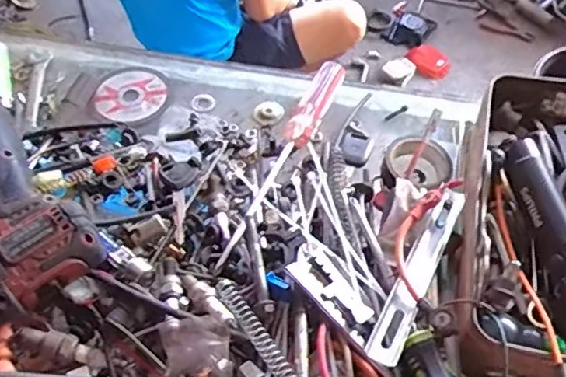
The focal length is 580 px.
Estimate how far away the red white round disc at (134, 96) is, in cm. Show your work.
Endpoints: (92, 96), (168, 96)
Physical size ≈ 7.1 cm
Size in pixels = 168 - 92 = 76 px
Distance from the camera = focal length * physical size / size in pixels = 580 * 7.1 / 76 = 54.2 cm
